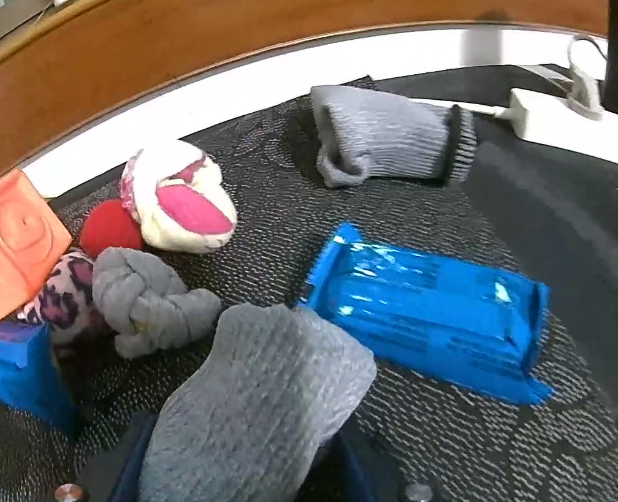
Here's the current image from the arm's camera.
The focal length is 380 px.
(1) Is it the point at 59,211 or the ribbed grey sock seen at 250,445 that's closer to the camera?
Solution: It's the ribbed grey sock seen at 250,445.
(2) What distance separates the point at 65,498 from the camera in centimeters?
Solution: Roughly 5.6 cm from the viewpoint.
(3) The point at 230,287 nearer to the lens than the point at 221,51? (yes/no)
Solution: Yes
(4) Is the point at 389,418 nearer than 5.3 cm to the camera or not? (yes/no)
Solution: No
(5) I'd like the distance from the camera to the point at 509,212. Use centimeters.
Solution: Its depth is about 19.7 cm.
